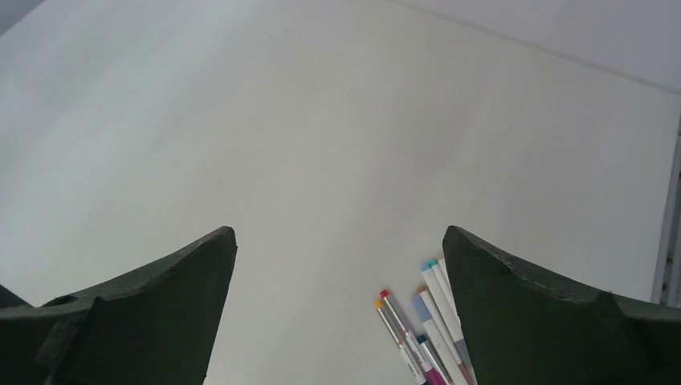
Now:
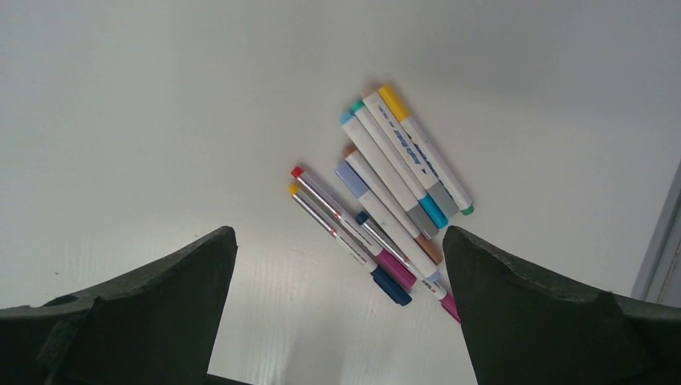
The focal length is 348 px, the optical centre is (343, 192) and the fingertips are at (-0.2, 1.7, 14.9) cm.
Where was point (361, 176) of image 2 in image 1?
[428, 308]
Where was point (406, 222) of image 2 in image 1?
[453, 350]
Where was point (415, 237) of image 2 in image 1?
[459, 363]
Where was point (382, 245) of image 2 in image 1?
[433, 364]
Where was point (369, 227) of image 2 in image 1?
[426, 347]
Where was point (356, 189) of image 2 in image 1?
[422, 316]
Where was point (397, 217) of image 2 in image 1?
[447, 344]
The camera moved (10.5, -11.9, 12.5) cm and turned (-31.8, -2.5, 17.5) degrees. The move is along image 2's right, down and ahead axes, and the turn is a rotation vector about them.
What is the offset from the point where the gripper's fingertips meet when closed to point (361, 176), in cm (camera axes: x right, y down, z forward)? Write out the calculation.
Same point in image 1: (428, 308)
Lens distortion: small
With the camera's turn undone = (428, 308) rotated by (31.8, 2.5, -17.5) degrees = (445, 79)
Parallax in y = 79 − 176 = -97 px
Pixels from centre = 79 − 192 = -113 px
Depth = (focal length × move down − pixels from centre × move ahead) ÷ parallax = (348 × (-11.9) − (-113) × 12.5) ÷ (-97) = (-4141.2 − (-1412.5)) ÷ (-97) = -2728.7 ÷ (-97) = 28.1 cm
Right of the camera = (x − centre x) × depth ÷ focal length = (361 − 343) × 28.1 ÷ 348 = 1.5 cm
Down from the camera = (y − centre y) × depth ÷ focal length = (176 − 192) × 28.1 ÷ 348 = -1.3 cm
Offset = (right, down, depth) − fingertips = (1.5, -1.3, 28.1) − (-0.2, 1.7, 14.9) = (1.7, -3.0, 13.2) cm
Would the fingertips close on that exact spot? no
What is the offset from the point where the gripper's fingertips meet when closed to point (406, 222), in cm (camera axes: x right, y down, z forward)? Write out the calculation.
Same point in image 1: (453, 350)
Lens distortion: small
With the camera's turn undone = (453, 350) rotated by (31.8, 2.5, -17.5) degrees = (475, 110)
Parallax in y = 110 − 222 = -112 px
Pixels from centre = 110 − 192 = -82 px
Depth = (focal length × move down − pixels from centre × move ahead) ÷ parallax = (348 × (-11.9) − (-82) × 12.5) ÷ (-112) = (-4141.2 − (-1025)) ÷ (-112) = -3116.2 ÷ (-112) = 27.8 cm
Right of the camera = (x − centre x) × depth ÷ focal length = (406 − 343) × 27.8 ÷ 348 = 5.0 cm
Down from the camera = (y − centre y) × depth ÷ focal length = (222 − 192) × 27.8 ÷ 348 = 2.4 cm
Offset = (right, down, depth) − fingertips = (5.0, 2.4, 27.8) − (-0.2, 1.7, 14.9) = (5.2, 0.7, 12.9) cm
Would the fingertips close on that exact spot? no
